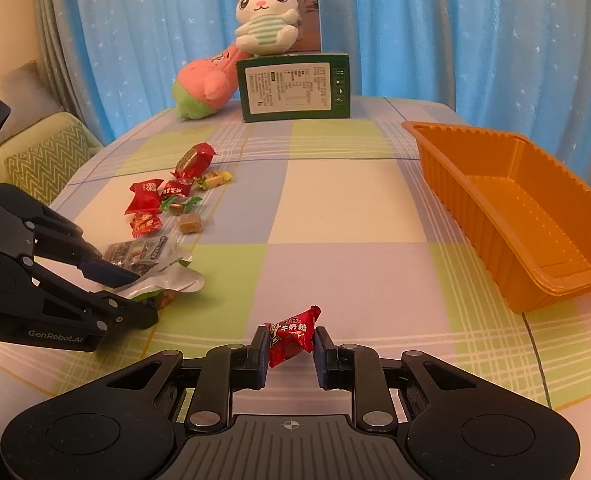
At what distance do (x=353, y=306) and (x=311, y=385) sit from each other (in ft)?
0.220

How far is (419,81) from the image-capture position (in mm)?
708

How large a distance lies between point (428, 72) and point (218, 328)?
82.0 cm

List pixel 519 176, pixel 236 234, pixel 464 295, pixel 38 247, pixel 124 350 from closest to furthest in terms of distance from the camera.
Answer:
pixel 38 247
pixel 124 350
pixel 464 295
pixel 236 234
pixel 519 176

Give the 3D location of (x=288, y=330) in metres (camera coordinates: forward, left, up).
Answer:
(0.138, 0.003, -0.043)

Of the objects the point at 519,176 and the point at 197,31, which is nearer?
the point at 519,176

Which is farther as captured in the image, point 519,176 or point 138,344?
point 519,176

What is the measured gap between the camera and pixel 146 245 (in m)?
0.242

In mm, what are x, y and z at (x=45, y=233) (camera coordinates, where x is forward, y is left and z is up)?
(145, 165, 9)

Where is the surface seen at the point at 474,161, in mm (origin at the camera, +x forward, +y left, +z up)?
(338, -239, 110)

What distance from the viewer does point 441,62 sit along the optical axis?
23.56 inches

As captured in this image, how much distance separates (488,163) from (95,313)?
45.5cm

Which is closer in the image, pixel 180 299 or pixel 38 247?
pixel 38 247

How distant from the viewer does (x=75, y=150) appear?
0.979 m

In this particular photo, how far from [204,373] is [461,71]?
0.886m

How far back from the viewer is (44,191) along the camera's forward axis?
2.834 feet

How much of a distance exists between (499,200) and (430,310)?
0.216 m

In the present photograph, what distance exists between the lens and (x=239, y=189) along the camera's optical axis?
0.345 meters

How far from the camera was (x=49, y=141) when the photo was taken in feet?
2.917

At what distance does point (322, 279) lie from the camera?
0.229m

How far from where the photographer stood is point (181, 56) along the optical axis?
2.780 ft

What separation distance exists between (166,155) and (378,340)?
1.402ft

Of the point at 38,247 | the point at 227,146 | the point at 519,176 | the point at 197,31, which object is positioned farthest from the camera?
the point at 197,31
